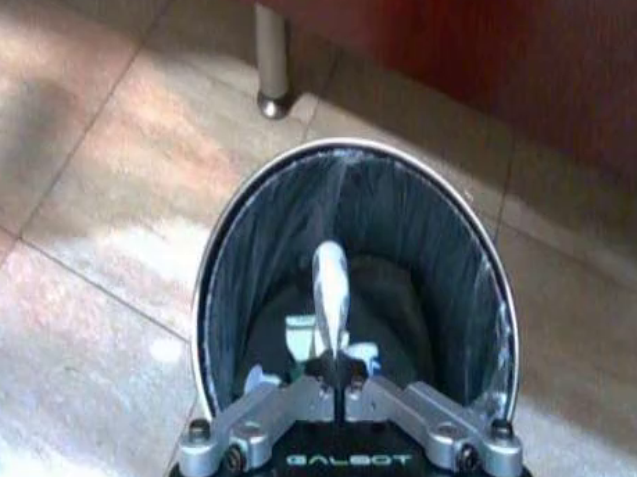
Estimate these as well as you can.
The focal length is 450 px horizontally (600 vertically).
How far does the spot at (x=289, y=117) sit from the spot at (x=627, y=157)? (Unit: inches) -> 18.0 in
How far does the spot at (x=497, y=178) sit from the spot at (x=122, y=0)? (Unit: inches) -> 26.8 in
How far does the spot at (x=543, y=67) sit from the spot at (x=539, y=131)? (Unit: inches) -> 2.6 in
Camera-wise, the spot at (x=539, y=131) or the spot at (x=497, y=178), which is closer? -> The spot at (x=539, y=131)
